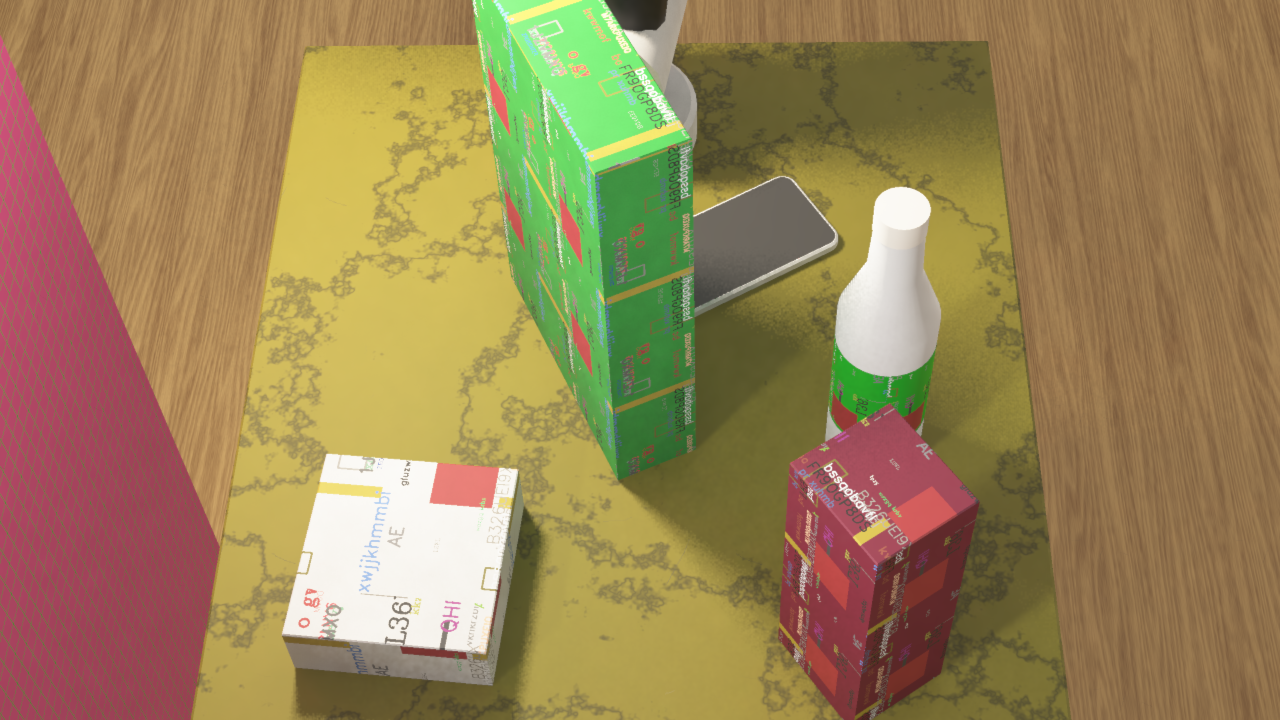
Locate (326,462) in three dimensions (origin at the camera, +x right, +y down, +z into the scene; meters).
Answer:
(-0.193, 0.063, 1.153)

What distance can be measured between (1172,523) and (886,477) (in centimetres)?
137.4

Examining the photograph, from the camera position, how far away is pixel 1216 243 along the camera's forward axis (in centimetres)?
246.6

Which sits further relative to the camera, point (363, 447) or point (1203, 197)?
point (1203, 197)

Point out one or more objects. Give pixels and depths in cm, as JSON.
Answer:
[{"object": "bottle", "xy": [886, 321], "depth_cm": 106.0}]

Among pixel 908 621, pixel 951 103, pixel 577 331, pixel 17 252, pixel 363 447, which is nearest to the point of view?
pixel 908 621

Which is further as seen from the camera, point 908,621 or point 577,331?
point 577,331

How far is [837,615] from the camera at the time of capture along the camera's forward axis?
3.316 feet

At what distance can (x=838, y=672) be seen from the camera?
105.6 cm

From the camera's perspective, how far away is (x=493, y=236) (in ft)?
4.294

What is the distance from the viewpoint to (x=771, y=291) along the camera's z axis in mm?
1273

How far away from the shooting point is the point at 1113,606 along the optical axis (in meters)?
2.163

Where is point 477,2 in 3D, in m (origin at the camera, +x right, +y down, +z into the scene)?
(-0.092, -0.203, 1.064)

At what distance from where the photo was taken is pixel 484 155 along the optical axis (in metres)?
1.352

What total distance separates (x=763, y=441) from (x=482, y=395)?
18.7 cm

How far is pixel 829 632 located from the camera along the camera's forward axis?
1.036m

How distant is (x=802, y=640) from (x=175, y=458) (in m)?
1.000

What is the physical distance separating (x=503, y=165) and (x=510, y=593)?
0.265m
